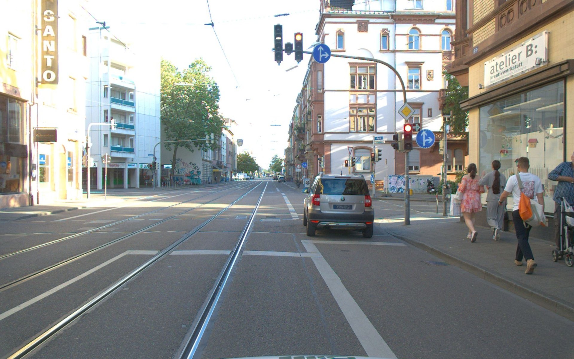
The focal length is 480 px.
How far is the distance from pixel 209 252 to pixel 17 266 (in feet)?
11.6

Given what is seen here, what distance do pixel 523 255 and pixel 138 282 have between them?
6.24m

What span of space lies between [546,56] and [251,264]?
7.49 m

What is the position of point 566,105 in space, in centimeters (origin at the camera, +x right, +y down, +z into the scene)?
(550, -135, 964)

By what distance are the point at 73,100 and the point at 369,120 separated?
3311 centimetres

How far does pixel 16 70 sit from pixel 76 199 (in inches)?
359

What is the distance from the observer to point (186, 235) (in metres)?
13.1

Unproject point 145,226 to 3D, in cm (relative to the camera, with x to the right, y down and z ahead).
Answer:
(-475, 154, 1566)

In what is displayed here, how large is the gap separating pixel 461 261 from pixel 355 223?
360 centimetres

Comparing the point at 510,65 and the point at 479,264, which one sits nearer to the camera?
the point at 479,264

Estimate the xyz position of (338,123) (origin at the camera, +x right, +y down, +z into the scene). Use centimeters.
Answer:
(467, -509, 4859)

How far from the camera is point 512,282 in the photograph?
7176 mm

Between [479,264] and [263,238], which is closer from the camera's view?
[479,264]

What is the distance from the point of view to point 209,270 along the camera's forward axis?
26.8ft

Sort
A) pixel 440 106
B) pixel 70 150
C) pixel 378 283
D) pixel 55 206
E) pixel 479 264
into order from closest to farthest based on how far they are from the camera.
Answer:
pixel 378 283 < pixel 479 264 < pixel 55 206 < pixel 70 150 < pixel 440 106

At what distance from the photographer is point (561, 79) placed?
9.80 m

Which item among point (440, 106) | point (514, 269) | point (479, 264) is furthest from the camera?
point (440, 106)

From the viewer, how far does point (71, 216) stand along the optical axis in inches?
825

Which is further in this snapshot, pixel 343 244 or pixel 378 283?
pixel 343 244

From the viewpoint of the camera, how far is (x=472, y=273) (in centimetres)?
846

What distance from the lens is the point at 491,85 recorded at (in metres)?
13.0

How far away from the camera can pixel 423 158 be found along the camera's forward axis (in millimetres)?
48802

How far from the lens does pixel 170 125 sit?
7174 centimetres
